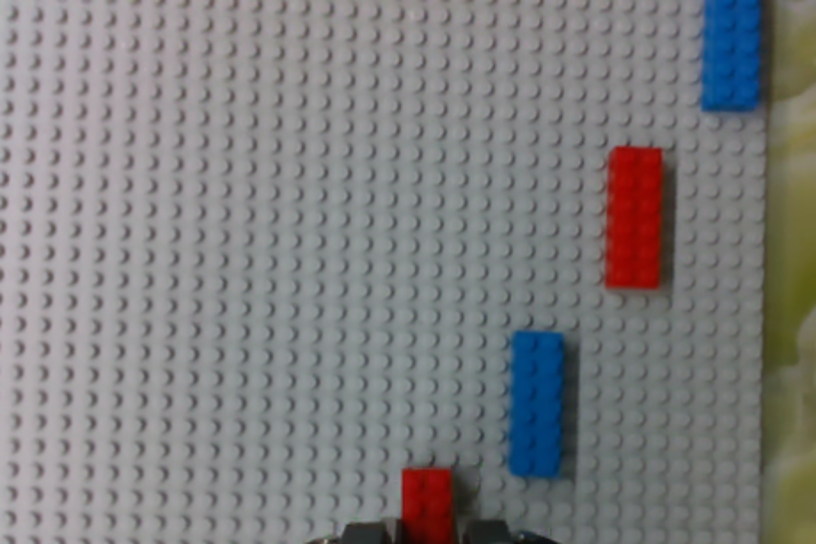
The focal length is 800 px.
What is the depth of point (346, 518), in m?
0.264
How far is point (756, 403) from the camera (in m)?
0.273
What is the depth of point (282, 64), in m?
0.270
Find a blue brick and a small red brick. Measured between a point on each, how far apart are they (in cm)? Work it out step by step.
Blue brick: pixel (538, 403), depth ≈ 26.1 cm
Small red brick: pixel (428, 511), depth ≈ 24.6 cm
Offset in the image plane ≈ 4.8 cm
Depth offset = 26.1 - 24.6 = 1.5 cm
Total distance = √(offset in the image plane² + depth offset²) = √(4.8² + 1.5²) = 5.0 cm
